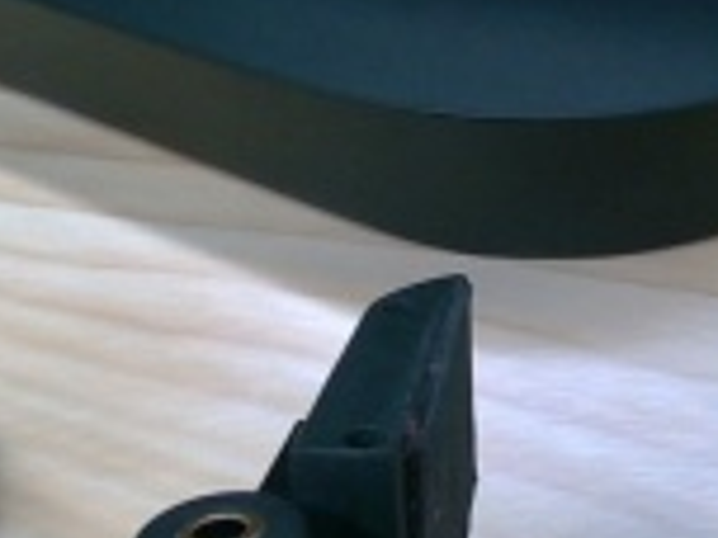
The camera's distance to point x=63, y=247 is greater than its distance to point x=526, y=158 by 1.7 in.
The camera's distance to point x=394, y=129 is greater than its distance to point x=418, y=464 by 2.4 in.
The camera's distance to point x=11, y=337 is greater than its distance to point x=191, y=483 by 0.9 in.
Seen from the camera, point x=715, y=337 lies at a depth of 5.4 in.
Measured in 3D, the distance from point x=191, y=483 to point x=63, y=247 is 1.9 in.
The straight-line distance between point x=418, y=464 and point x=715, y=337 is 3.0 in.
